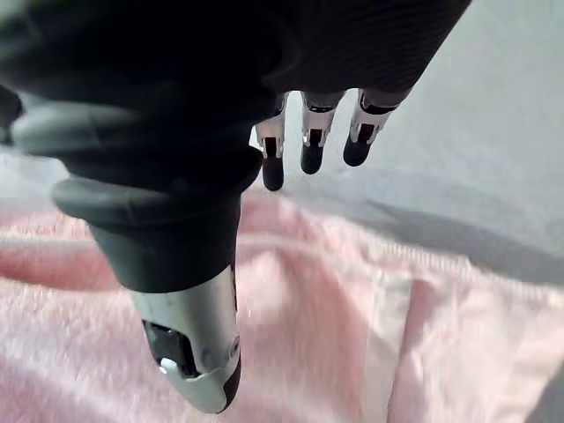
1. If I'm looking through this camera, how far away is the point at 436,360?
Somewhere near 17.5 cm.
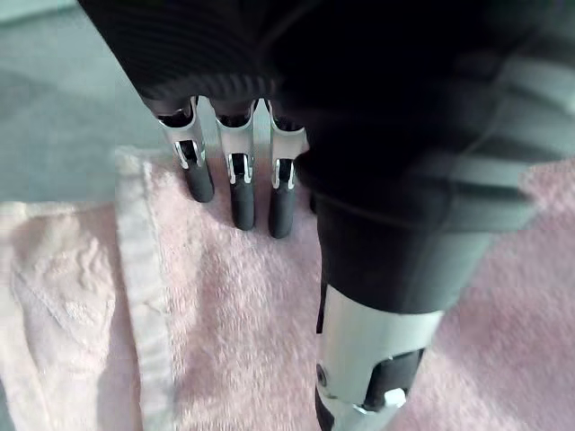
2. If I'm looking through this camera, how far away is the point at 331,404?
Somewhere near 7.5 cm.
